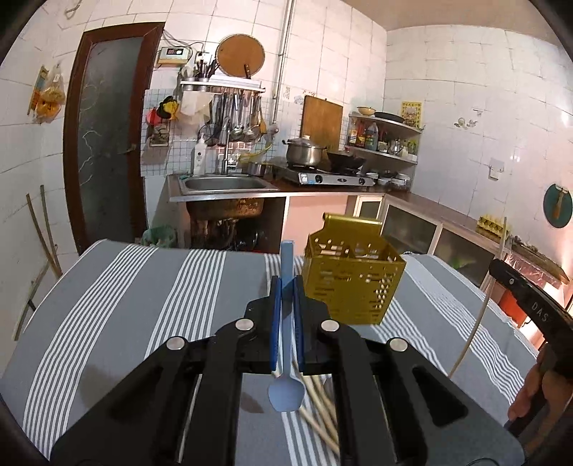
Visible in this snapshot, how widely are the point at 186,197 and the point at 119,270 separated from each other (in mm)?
605

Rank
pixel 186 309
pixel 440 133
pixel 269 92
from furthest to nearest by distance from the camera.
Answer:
1. pixel 440 133
2. pixel 269 92
3. pixel 186 309

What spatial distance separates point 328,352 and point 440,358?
0.358m

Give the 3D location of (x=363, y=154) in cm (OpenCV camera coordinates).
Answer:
(80.3, -76.2, 211.2)

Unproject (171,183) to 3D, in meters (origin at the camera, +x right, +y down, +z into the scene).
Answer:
(-0.648, -0.253, 1.113)

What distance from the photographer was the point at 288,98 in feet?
5.061

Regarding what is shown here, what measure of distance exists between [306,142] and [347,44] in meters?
1.344

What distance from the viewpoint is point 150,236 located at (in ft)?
4.161

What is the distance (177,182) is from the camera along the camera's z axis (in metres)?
1.147

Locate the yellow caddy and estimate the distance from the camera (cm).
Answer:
(353, 286), 31.3 cm

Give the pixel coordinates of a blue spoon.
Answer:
(287, 344)

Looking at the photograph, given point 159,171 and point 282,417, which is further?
point 159,171

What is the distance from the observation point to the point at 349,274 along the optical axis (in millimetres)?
306

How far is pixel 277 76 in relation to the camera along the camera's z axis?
1416 mm

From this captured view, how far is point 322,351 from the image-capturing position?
0.066 meters

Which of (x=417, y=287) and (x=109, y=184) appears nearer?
(x=417, y=287)

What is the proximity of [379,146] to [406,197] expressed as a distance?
1.893 ft

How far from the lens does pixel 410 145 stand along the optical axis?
1.828 m

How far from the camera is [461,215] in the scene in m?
1.421
